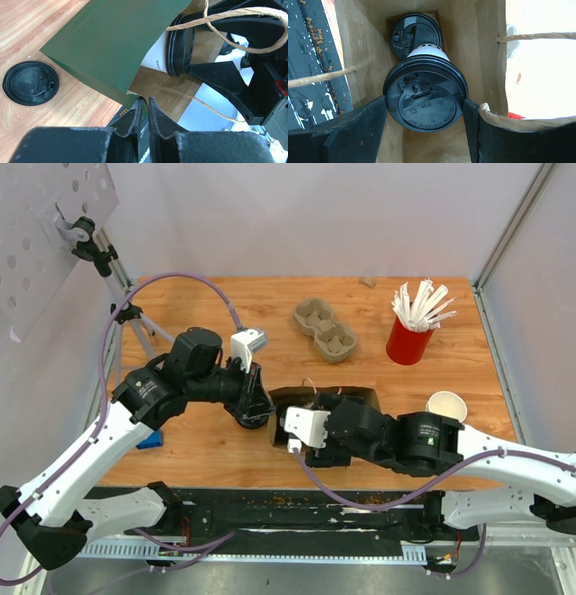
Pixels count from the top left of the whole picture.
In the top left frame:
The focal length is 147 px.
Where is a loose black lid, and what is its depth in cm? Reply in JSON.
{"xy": [30, 83], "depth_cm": 30.3}
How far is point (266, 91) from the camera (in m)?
0.158
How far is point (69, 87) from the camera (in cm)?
34.9
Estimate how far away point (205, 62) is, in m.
0.250
